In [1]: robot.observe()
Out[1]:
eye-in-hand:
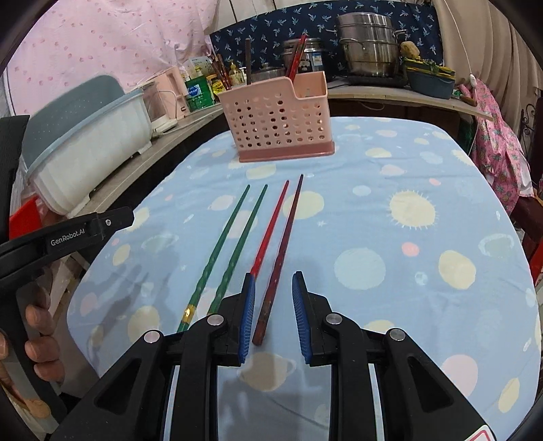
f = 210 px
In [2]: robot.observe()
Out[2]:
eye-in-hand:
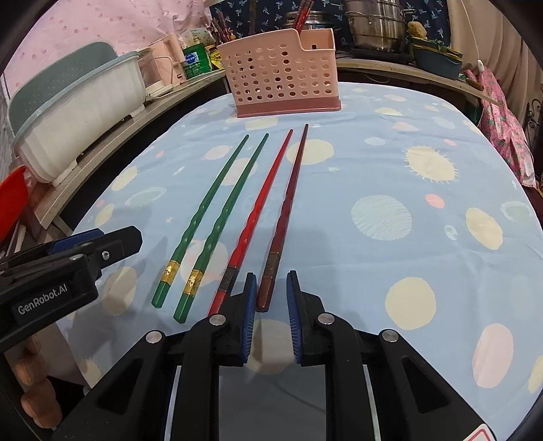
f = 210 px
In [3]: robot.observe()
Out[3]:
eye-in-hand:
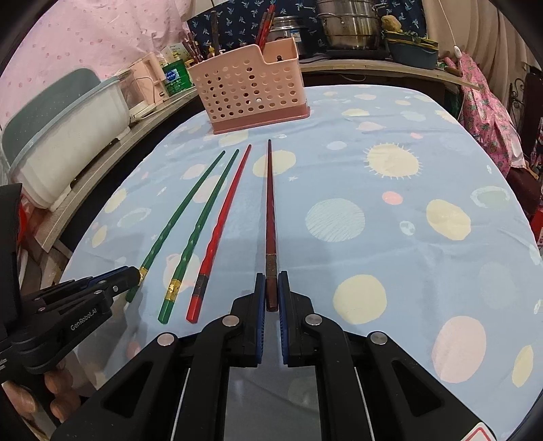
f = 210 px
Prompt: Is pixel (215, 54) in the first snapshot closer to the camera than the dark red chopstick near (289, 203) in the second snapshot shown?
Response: no

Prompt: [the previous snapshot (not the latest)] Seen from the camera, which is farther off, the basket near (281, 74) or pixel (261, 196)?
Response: the basket near (281, 74)

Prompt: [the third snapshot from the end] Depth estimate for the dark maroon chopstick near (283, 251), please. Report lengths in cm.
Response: roughly 21.4 centimeters

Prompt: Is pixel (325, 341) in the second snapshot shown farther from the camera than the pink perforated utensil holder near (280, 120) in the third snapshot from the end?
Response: no

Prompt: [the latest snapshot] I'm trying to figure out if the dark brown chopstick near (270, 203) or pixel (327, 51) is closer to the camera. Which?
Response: the dark brown chopstick near (270, 203)

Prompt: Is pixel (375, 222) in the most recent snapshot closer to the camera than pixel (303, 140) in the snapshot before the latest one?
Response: yes

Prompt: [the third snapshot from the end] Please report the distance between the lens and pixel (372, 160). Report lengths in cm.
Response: roughly 29.8 centimeters

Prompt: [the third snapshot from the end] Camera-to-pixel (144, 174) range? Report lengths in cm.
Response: roughly 45.5 centimeters

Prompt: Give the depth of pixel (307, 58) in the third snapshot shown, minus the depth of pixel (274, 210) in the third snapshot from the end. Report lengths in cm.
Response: 50.7 centimeters

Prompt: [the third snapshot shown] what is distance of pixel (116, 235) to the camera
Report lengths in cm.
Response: roughly 24.6 centimeters

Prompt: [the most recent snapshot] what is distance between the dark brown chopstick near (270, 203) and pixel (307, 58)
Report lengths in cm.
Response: roughly 100.6 centimeters

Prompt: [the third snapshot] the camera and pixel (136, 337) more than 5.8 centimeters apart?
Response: yes

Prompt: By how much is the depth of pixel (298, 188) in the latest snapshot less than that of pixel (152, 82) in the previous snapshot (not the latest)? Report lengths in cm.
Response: 35.9 centimeters

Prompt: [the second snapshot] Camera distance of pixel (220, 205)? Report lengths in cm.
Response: roughly 19.0 centimeters

